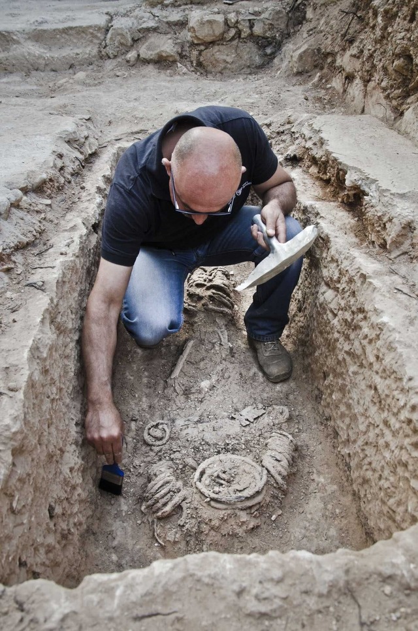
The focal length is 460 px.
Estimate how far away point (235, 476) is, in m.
2.07
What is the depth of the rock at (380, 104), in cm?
343.6
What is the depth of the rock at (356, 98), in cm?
378.1
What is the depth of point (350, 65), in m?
3.89
